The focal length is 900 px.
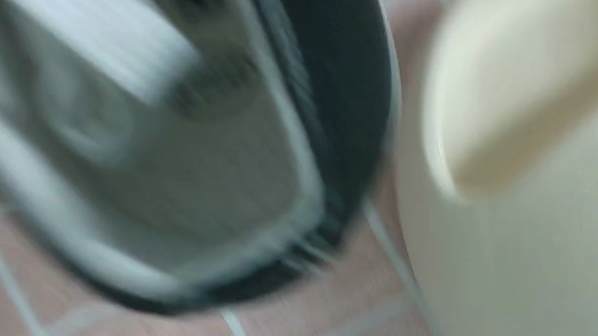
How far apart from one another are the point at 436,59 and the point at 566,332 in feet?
0.243

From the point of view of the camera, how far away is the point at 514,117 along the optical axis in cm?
21.9

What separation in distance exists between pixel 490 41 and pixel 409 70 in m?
0.032

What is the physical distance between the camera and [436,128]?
0.216 meters

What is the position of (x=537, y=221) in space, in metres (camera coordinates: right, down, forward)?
(0.052, 0.011, 0.192)

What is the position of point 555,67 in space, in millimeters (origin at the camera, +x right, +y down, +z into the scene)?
(63, -25, 222)

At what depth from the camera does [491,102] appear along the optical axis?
21.8 cm

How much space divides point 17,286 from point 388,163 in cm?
10.8

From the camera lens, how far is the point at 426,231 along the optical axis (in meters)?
0.225

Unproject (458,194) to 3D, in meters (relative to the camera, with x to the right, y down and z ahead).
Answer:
(0.037, 0.006, 0.209)

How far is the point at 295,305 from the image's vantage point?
0.245 meters

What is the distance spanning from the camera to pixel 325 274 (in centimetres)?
24.5

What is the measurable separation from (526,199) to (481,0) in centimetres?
5.4

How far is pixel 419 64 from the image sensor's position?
0.759ft

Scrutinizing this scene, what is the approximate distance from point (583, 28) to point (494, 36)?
0.078 feet

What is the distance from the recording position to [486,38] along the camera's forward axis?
0.717 ft

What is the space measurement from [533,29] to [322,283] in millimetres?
87

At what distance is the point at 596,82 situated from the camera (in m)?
0.219
